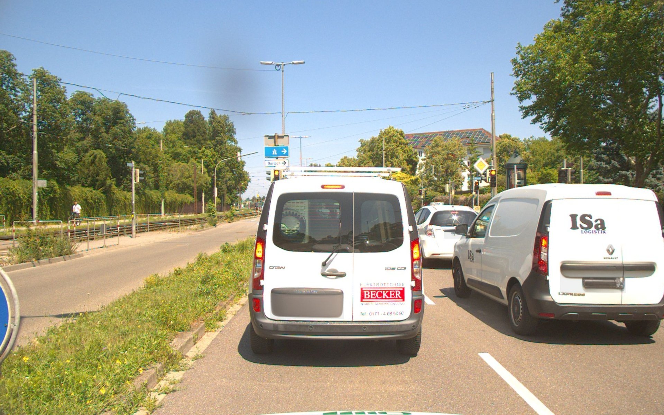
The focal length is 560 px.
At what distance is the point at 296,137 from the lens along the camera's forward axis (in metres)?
61.1

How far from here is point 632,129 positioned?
1689 inches

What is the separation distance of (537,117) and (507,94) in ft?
10.8

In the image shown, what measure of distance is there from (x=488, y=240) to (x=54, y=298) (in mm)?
7167

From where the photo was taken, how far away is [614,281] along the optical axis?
6.23m

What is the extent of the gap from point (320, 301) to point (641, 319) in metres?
3.69

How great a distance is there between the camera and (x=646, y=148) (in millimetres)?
39717

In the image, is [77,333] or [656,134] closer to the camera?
[77,333]

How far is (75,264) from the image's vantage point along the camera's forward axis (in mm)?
15467

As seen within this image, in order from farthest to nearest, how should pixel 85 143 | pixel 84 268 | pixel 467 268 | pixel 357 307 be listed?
pixel 85 143
pixel 84 268
pixel 467 268
pixel 357 307

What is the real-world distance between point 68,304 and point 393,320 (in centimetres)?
597

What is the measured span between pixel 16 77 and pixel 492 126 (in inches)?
1449

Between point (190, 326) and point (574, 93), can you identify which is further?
point (574, 93)

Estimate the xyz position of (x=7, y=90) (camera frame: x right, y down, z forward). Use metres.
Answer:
(-25.10, -8.21, 42.46)

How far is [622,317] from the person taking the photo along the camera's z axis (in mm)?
6233

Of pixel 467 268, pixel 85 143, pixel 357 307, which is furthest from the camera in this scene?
pixel 85 143

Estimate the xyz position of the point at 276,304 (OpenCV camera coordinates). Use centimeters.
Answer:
(-57, 90, 528)

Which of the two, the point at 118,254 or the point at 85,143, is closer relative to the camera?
the point at 118,254

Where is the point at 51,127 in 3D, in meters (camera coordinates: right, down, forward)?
(-22.92, -5.84, 44.77)

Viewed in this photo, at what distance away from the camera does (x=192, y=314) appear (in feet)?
21.3

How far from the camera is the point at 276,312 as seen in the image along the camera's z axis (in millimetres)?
5270

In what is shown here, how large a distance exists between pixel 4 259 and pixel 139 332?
1208cm

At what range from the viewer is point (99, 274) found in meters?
12.7
